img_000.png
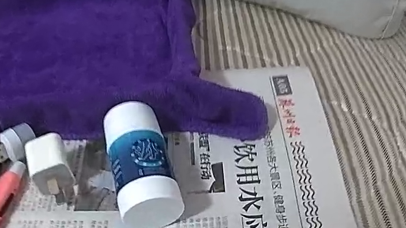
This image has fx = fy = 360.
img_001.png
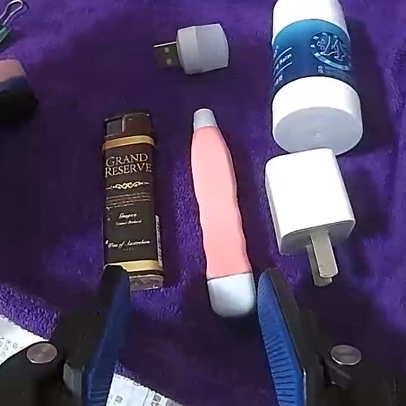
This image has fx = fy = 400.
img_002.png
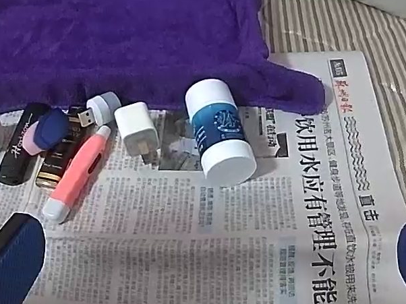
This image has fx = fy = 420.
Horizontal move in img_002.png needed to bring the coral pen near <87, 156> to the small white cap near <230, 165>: right.
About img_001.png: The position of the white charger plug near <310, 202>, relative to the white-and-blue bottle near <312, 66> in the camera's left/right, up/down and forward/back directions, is 0.7 centimeters to the left, 5.0 centimeters down and 1.8 centimeters back.
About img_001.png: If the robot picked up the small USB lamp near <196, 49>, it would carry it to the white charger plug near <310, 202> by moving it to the right in the frame.
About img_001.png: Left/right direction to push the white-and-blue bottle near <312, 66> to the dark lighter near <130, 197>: left.
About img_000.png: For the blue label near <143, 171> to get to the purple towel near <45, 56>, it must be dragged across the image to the left.
